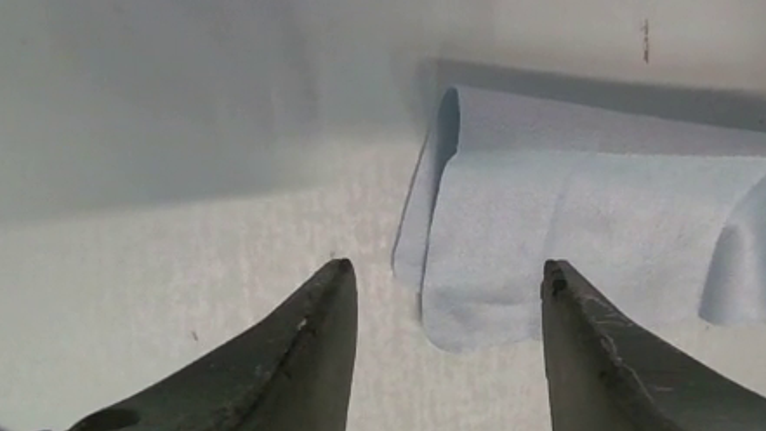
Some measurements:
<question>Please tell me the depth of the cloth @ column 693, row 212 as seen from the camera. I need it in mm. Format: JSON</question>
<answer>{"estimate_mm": 207}</answer>
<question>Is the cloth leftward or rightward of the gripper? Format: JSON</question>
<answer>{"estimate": "right"}</answer>
